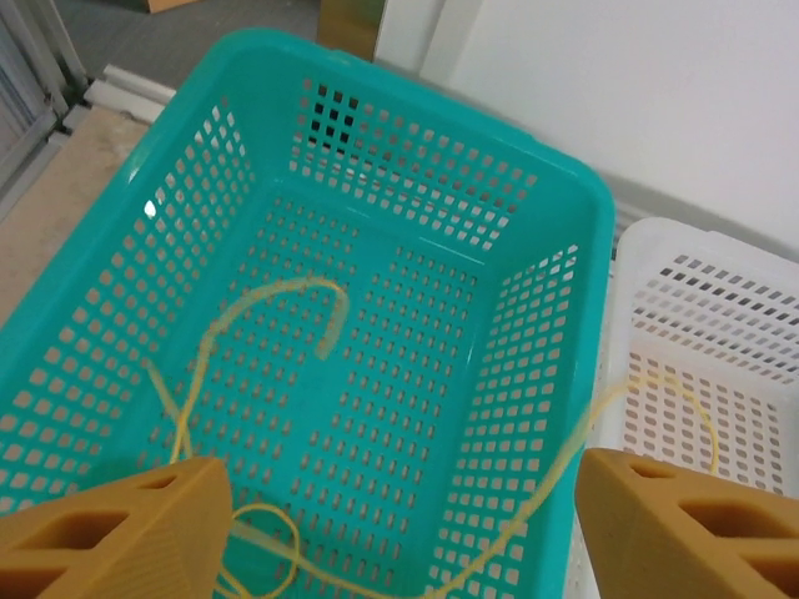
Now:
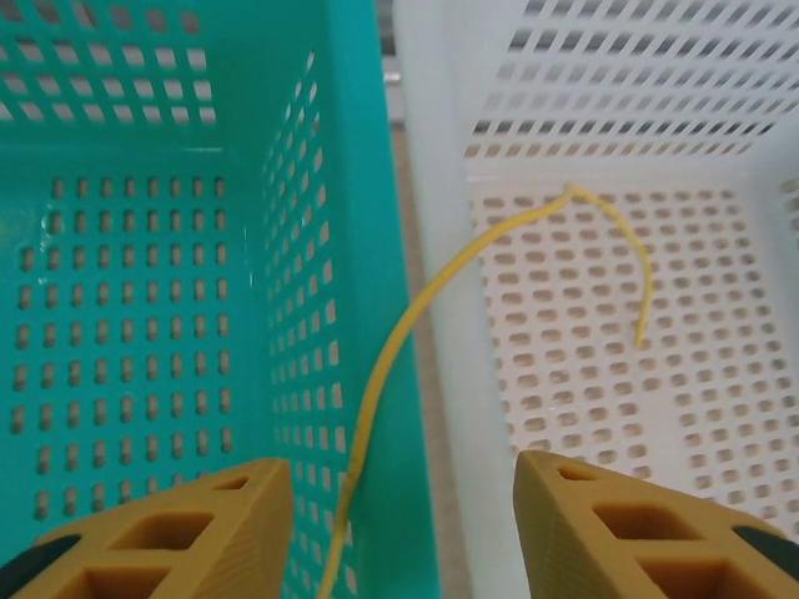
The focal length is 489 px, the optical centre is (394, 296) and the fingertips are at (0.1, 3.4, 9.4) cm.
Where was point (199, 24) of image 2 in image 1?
[516, 209]
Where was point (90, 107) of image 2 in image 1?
[437, 222]
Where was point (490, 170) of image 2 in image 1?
[636, 335]
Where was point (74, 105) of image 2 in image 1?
[430, 218]
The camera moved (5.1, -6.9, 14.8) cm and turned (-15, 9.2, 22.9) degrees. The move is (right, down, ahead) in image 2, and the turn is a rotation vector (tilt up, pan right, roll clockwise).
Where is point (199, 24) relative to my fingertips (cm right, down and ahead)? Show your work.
Match in image 1: (516, 209)
Lens distortion: small
Without the rotation = (516, 209) rotated by (15, -9.2, -22.9) degrees = (372, 44)
Parallax in x = 372 - 199 = 173 px
Pixels from centre = 372 - 394 = -22 px
Depth = (focal length * move right - pixels from centre * move ahead) / parallax = (489 * 5.1 - (-22) * 14.8) / 173 = (2493.9 - (-325.6)) / 173 = 2819.5 / 173 = 16.3 cm
Right of the camera ≈ -6.6 cm
Down from the camera ≈ -9.2 cm
Offset = (right, down, depth) - fingertips = (-6.6, -9.2, 16.3) - (0.1, 3.4, 9.4) = (-6.7, -12.6, 6.9) cm
Would closing now pinch that exact spot? no
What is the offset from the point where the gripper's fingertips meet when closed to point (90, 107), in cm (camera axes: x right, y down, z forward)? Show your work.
Match in image 1: (437, 222)
Lens distortion: small
Without the rotation = (437, 222) rotated by (15, -9.2, -22.9) degrees = (298, 89)
Parallax in x = 298 - 90 = 208 px
Pixels from centre = 298 - 394 = -96 px
Depth = (focal length * move right - pixels from centre * move ahead) / parallax = (489 * 5.1 - (-96) * 14.8) / 208 = (2493.9 - (-1420.8)) / 208 = 3914.7 / 208 = 18.8 cm
Right of the camera ≈ -11.9 cm
Down from the camera ≈ -7.4 cm
Offset = (right, down, depth) - fingertips = (-11.9, -7.4, 18.8) - (0.1, 3.4, 9.4) = (-12.0, -10.8, 9.4) cm
Would closing now pinch that exact spot? no
